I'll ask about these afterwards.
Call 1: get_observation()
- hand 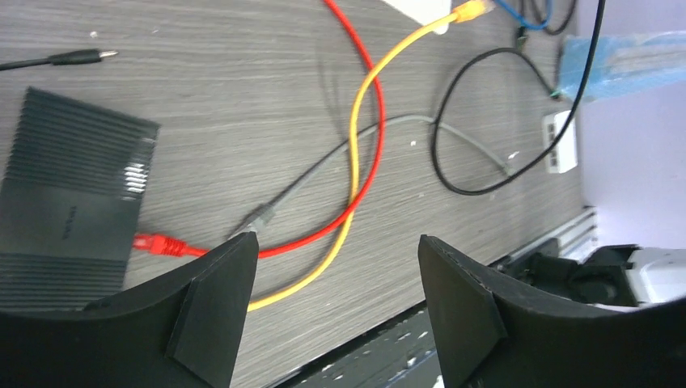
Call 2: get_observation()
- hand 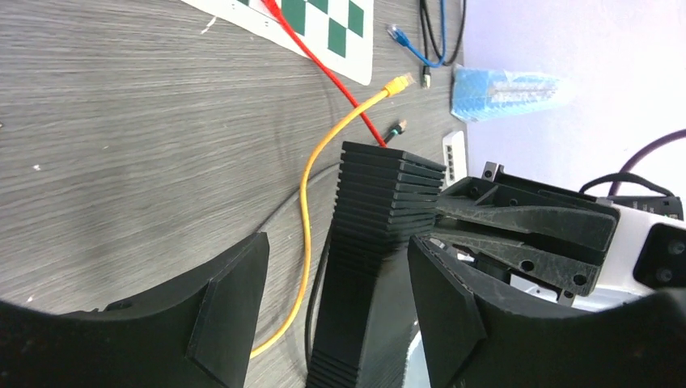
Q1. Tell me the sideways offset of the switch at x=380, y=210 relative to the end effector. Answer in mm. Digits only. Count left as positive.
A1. -18

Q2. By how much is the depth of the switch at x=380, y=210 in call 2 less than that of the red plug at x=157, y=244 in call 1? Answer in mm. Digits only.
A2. 94

